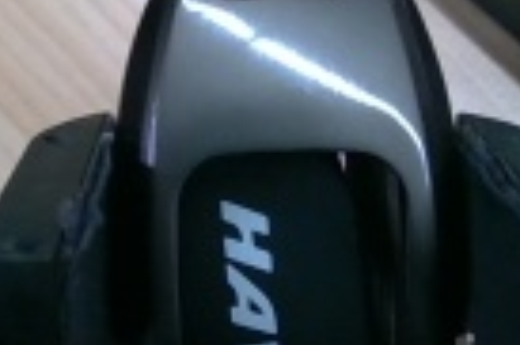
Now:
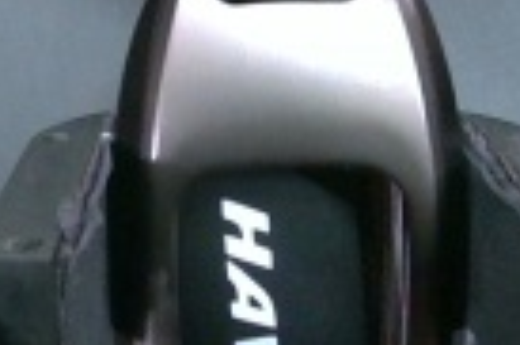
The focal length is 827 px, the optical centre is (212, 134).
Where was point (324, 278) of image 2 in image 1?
moved
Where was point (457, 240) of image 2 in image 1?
on the gripper
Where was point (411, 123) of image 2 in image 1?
moved
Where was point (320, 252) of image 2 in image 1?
moved
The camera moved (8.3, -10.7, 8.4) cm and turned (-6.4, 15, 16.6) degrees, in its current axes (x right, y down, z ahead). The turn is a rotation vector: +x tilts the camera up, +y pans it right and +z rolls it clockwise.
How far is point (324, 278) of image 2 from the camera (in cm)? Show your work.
In image 1: it moved, so can't triangulate
Depth: about 8.9 cm
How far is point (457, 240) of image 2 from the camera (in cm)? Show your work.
In image 1: it moves with the camera, so can't triangulate
Depth: about 9.0 cm
